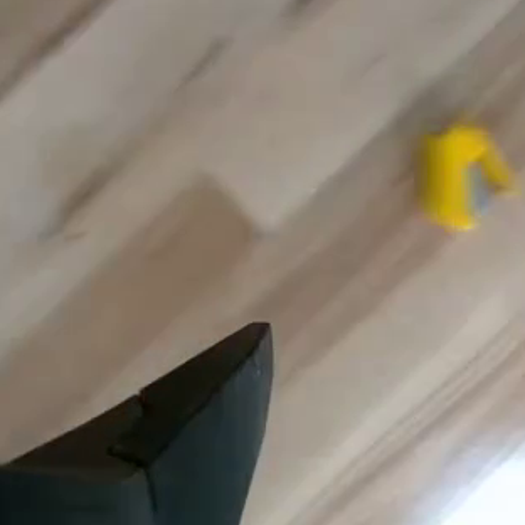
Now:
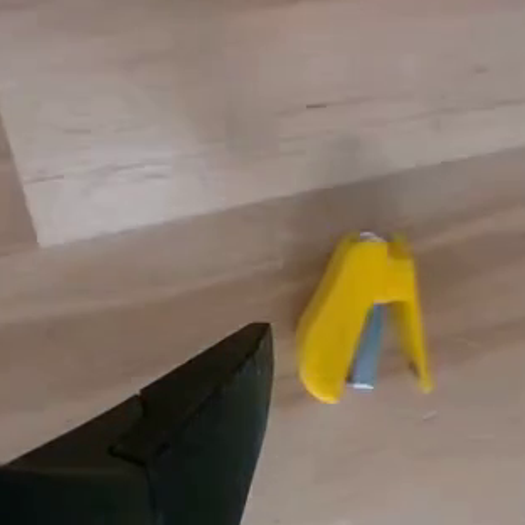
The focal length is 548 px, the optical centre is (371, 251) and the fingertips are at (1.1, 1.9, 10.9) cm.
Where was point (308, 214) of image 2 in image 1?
[403, 128]
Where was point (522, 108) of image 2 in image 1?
out of view
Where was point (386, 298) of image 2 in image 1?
[473, 154]
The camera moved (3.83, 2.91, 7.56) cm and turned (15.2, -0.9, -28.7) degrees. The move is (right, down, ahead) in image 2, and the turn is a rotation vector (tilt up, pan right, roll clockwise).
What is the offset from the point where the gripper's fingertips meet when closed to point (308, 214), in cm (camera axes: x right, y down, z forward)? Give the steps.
Match in image 1: (403, 128)
Lens distortion: small
Without the rotation = (403, 128) rotated by (-15.2, 0.9, 28.7) degrees = (429, 301)
Shift in x = 429 − 308 = 121 px
Pixels from centre = 429 − 371 = 58 px
Depth = (focal length × move right − pixels from centre × move ahead) / shift = (548 × 3.83 − 58 × 7.56) / 121 = (2098.84 − 438.48) / 121 = 1660.36 / 121 = 13.7 cm
Right of the camera = (x − centre x) × depth / focal length = (308 − 371) × 13.7 / 548 = -1.6 cm
Down from the camera = (y − centre y) × depth / focal length = (214 − 251) × 13.7 / 548 = -0.9 cm
Offset = (right, down, depth) − fingertips = (-1.6, -0.9, 13.7) − (1.1, 1.9, 10.9) = (-2.7, -2.8, 2.8) cm
Between the fingers? no
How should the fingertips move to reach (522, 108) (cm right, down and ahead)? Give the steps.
Match in image 1: out of view, so can't triangulate
Depth by eye ≈ 14.4 cm
Right of the camera = (x − centre x) × depth / focal length = (522 − 371) × 14.4 / 548 = 4.0 cm
Down from the camera = (y − centre y) × depth / focal length = (108 − 251) × 14.4 / 548 = -3.8 cm
Offset = (right, down, depth) − fingertips = (4.0, -3.8, 14.4) − (1.1, 1.9, 10.9) = (2.9, -5.7, 3.5) cm
Between the fingers? no
